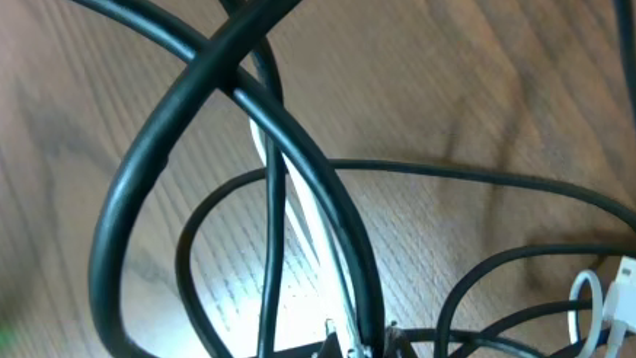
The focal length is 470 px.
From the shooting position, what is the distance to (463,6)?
219mm

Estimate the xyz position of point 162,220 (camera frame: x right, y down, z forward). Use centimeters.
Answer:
(-8.5, 2.3, 26.9)

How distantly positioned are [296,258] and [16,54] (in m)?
0.23

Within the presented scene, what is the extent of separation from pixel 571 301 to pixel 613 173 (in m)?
0.06

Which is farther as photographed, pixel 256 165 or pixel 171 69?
pixel 171 69

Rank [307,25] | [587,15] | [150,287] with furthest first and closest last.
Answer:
[150,287] → [307,25] → [587,15]

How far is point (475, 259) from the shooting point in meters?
0.21

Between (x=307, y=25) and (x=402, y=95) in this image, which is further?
(x=307, y=25)

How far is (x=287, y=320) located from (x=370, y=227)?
6.4 centimetres

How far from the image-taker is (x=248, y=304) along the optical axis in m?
0.24

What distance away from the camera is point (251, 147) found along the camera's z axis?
0.25 m

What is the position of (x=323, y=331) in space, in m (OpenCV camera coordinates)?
(0.003, 0.075, 0.229)

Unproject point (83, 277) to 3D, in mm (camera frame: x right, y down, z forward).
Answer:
(-136, 58, 285)

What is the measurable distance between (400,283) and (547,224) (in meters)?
0.07

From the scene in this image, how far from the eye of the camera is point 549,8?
205 millimetres

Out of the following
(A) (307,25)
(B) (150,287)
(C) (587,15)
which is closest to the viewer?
(C) (587,15)

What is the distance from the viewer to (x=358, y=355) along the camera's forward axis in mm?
85

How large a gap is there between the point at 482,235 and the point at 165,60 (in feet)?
0.65

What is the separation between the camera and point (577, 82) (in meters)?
0.20

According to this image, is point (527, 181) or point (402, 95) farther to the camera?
point (402, 95)

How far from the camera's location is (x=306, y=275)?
235 millimetres

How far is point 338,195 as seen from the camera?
84mm

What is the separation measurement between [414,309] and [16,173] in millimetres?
259
